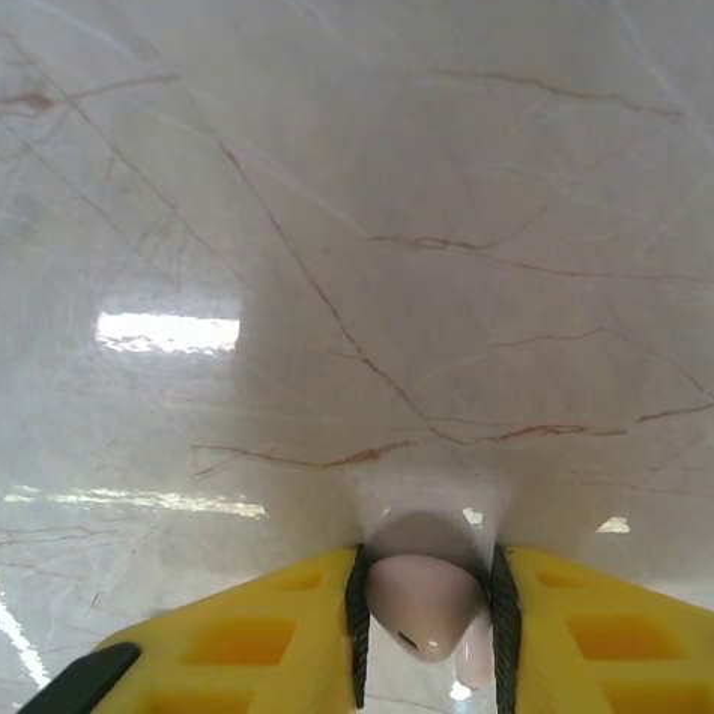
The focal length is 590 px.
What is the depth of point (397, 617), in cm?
8.6
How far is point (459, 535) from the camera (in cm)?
8.8
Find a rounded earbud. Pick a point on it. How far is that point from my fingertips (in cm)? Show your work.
Where the fingertips would meet: at (429, 578), depth ~ 9.3 cm
Rounded earbud: at (415, 592), depth ~ 8.5 cm
Ahead = object depth - fingertip depth = 8.5 - 9.3 = -0.8 cm
Right of the fingertips ~ -0.2 cm
Down from the fingertips ~ -0.1 cm
Straight-line distance = sqrt(ahead**2 + right**2 + down**2) = sqrt((-0.8)**2 + (-0.2)**2 + (-0.1)**2) = 0.8 cm
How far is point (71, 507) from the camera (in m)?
0.087
